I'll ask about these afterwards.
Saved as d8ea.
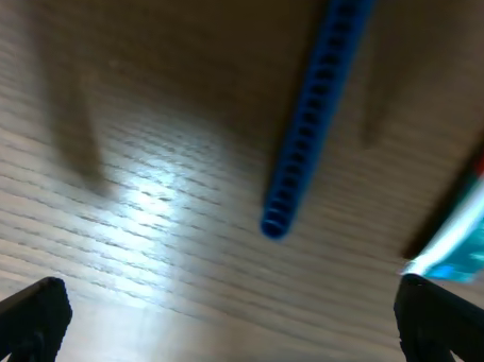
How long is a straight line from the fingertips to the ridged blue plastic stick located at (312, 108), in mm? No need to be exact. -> around 63 millimetres
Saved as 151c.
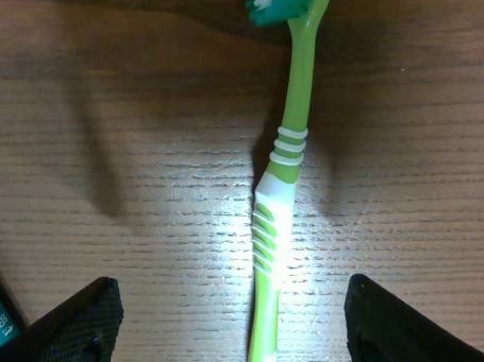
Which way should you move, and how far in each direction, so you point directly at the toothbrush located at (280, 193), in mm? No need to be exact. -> right: 17 millimetres / up: 23 millimetres
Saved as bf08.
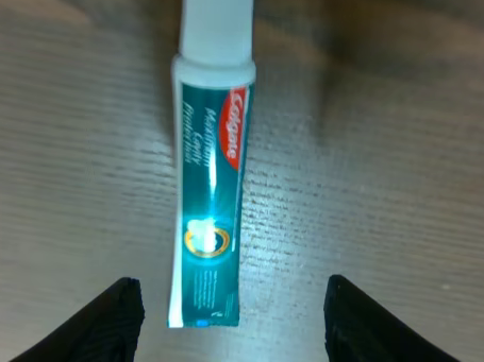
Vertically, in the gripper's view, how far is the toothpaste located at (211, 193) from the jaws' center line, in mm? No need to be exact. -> up: 21 millimetres
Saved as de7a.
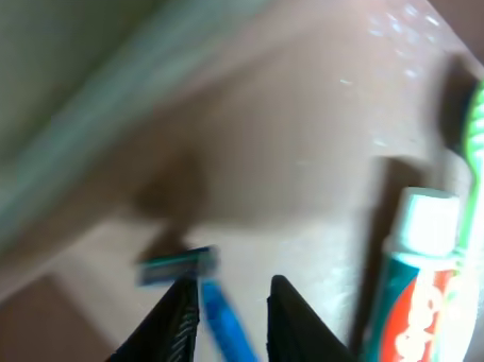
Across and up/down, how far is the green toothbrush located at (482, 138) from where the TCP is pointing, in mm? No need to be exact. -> right: 87 millimetres / up: 32 millimetres
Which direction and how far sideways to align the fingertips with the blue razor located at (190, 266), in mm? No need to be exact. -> left: 13 millimetres
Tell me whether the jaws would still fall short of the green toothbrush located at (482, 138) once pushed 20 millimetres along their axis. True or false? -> true
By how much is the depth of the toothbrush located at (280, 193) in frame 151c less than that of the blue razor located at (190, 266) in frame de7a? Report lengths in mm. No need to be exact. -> 41 millimetres
